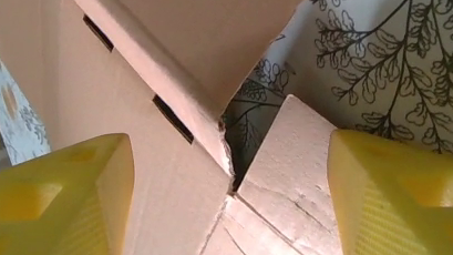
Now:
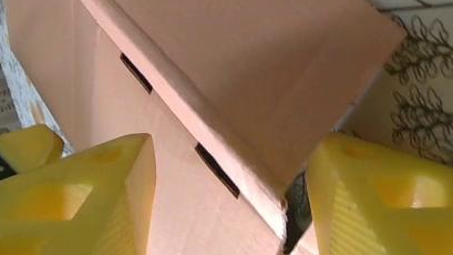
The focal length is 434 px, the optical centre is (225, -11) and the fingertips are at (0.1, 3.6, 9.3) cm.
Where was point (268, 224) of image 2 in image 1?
[218, 164]
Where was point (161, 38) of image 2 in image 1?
out of view
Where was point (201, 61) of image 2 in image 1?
[152, 5]
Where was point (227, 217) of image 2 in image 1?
[183, 164]
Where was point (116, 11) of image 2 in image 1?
out of view
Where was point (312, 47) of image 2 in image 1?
out of view
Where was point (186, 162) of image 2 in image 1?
[145, 115]
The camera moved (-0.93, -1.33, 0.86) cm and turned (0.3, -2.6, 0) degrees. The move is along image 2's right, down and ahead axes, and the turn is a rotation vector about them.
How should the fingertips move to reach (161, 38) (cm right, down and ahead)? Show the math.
Same point in image 1: out of view, so can't triangulate
Estimated depth ~ 10.8 cm
Right of the camera = (x - centre x) * depth / focal length = (161 - 225) * 10.8 / 434 = -1.6 cm
Down from the camera = (y - centre y) * depth / focal length = (38 - (-11)) * 10.8 / 434 = 1.2 cm
Offset = (right, down, depth) - fingertips = (-1.6, 1.2, 10.8) - (0.1, 3.6, 9.3) = (-1.7, -2.4, 1.5) cm
Between the fingers? no
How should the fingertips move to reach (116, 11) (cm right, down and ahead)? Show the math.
Same point in image 1: out of view, so can't triangulate
Estimated depth ~ 11.7 cm
Right of the camera = (x - centre x) * depth / focal length = (116 - 225) * 11.7 / 434 = -2.9 cm
Down from the camera = (y - centre y) * depth / focal length = (11 - (-11)) * 11.7 / 434 = 0.6 cm
Offset = (right, down, depth) - fingertips = (-2.9, 0.6, 11.7) - (0.1, 3.6, 9.3) = (-3.0, -3.0, 2.4) cm
Between the fingers? no
